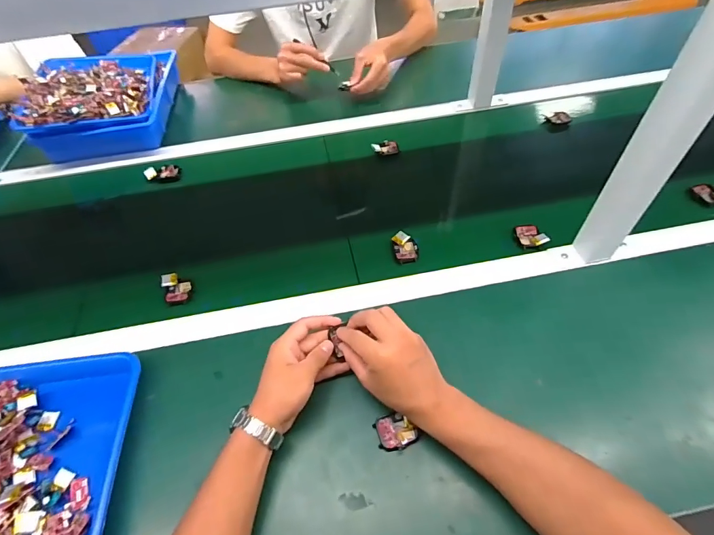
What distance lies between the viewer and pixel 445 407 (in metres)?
0.38

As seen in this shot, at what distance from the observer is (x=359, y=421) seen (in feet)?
1.44

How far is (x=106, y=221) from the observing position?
102.2 centimetres

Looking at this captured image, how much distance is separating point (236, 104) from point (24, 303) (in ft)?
2.08

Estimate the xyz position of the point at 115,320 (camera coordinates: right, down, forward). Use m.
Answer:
(-0.644, 0.143, 1.044)

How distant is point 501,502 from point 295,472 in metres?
0.21

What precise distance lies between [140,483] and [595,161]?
2.954ft

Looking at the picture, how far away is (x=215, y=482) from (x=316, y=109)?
2.636 ft

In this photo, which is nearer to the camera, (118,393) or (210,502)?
(210,502)

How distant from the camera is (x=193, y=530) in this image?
0.35 m

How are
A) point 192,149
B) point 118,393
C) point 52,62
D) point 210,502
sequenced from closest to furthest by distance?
point 210,502 < point 118,393 < point 192,149 < point 52,62

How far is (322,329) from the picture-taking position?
45.7cm

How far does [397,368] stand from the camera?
1.277 feet

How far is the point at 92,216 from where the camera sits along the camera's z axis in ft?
3.24

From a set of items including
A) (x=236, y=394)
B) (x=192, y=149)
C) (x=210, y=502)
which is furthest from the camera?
(x=192, y=149)

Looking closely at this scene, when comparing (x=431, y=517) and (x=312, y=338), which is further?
(x=312, y=338)

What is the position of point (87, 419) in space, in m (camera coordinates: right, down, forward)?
(-0.313, 0.178, 0.455)

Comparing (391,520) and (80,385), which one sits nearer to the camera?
(391,520)

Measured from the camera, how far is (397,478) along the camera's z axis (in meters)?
0.41

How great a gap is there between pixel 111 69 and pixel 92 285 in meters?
0.52

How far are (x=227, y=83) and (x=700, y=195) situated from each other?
0.98 meters

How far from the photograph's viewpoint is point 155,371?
1.588ft

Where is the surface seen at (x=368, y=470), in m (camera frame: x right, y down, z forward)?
(0.012, 0.216, 0.416)
